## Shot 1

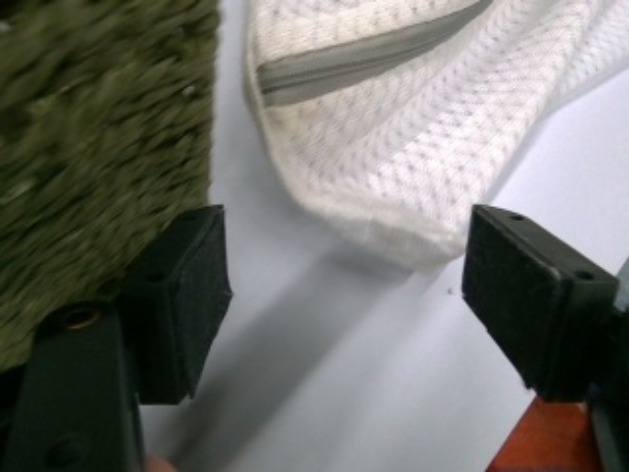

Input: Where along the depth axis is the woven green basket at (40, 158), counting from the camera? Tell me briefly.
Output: It's about 5.8 centimetres away.
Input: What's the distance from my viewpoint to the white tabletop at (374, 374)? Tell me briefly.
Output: The camera is 13.8 centimetres from the white tabletop at (374, 374).
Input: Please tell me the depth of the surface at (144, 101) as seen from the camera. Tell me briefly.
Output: About 6.7 centimetres.
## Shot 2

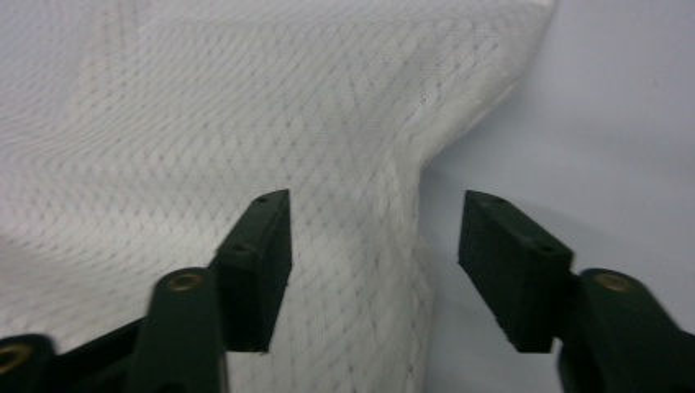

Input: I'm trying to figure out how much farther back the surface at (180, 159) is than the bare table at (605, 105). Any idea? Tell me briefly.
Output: Something like 2.3 centimetres.
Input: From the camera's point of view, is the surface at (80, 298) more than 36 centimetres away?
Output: Nope.
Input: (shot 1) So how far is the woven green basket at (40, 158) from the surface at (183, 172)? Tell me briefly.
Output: The distance is about 3.9 centimetres.
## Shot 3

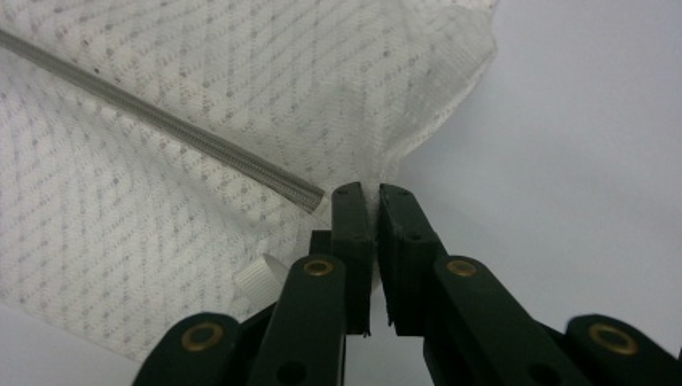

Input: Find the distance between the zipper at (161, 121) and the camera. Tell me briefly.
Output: Depth: 13.3 centimetres.
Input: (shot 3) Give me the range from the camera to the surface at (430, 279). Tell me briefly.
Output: That's 7.5 centimetres.
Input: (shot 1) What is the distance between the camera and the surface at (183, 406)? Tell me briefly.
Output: Somewhere near 12.4 centimetres.
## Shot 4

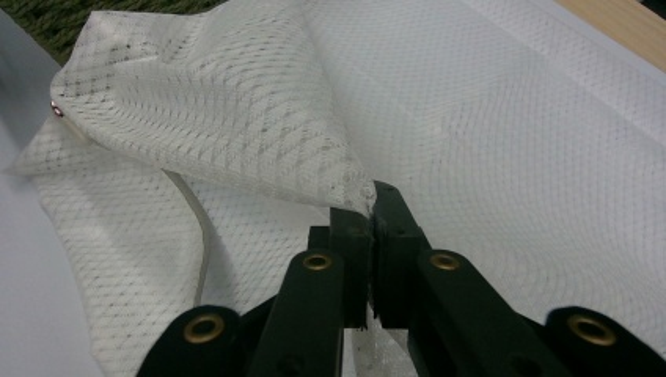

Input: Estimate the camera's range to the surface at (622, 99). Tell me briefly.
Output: Estimated at 26.6 centimetres.
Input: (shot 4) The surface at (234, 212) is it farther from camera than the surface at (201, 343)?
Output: Yep.
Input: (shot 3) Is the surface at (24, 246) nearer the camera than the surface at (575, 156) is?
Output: Yep.
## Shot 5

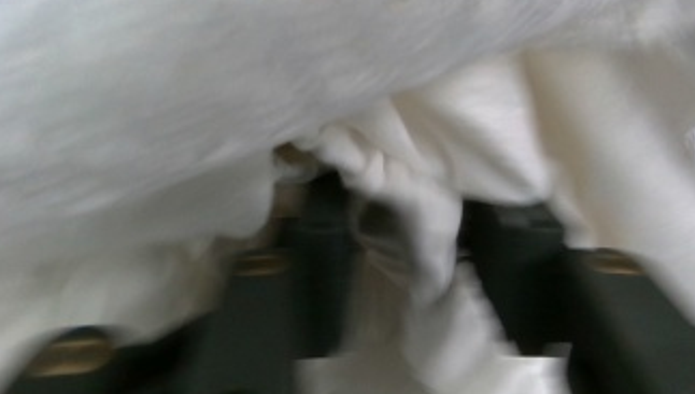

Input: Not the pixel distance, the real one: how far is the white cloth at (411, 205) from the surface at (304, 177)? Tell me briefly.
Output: It comes to 2.3 centimetres.
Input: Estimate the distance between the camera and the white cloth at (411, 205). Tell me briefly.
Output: Depth: 9.2 centimetres.
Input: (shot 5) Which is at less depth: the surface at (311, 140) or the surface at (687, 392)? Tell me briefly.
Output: Going with the surface at (687, 392).
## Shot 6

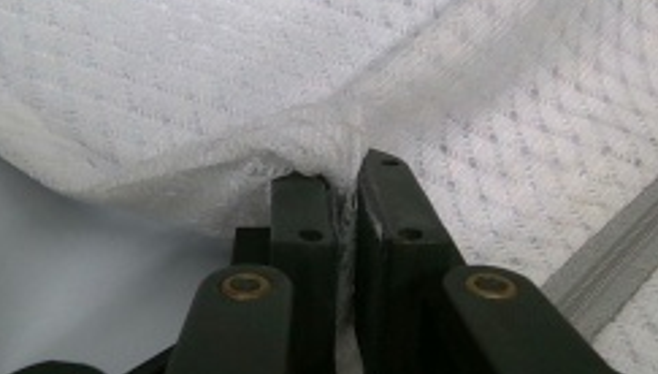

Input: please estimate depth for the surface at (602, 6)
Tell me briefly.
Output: Somewhere near 14.6 centimetres.
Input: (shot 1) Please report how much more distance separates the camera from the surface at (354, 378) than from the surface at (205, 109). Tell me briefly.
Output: About 5.4 centimetres further away.
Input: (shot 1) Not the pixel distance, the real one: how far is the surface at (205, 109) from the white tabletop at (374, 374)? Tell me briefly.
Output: Straight line: 9.8 centimetres.
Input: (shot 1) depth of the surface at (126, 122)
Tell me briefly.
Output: Roughly 6.8 centimetres.
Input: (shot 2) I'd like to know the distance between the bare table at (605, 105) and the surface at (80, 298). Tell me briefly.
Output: Around 24.7 centimetres, point to point.
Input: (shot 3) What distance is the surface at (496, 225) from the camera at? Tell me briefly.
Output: It's roughly 14.6 centimetres from the lens.
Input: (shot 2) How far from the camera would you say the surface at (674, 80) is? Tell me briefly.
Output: Roughly 14.8 centimetres from the viewpoint.
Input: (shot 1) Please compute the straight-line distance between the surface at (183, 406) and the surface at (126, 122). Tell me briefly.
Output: Around 8.8 centimetres, point to point.
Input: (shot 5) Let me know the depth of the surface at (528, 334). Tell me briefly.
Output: Around 7.8 centimetres.
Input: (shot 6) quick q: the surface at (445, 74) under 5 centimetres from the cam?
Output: Nope.
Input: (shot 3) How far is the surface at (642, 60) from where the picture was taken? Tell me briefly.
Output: Maybe 16.0 centimetres.
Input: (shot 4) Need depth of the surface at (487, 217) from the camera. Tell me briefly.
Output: Close to 22.8 centimetres.
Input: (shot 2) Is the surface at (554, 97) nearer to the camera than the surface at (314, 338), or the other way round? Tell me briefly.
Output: Looks like the surface at (314, 338).
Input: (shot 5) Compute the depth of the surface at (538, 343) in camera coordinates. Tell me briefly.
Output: It's about 7.8 centimetres away.
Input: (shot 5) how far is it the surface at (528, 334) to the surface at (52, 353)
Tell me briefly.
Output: Roughly 7.1 centimetres in a straight line.
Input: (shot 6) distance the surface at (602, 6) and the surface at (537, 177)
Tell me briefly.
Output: 5.2 centimetres
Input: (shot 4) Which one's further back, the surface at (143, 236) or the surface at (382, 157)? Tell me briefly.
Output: The surface at (382, 157), I'd say.
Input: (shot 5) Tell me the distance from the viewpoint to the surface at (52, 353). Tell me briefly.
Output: Close to 6.3 centimetres.
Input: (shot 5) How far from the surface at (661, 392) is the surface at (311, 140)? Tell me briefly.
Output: Roughly 6.7 centimetres in a straight line.
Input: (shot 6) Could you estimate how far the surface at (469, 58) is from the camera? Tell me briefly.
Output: Close to 12.9 centimetres.
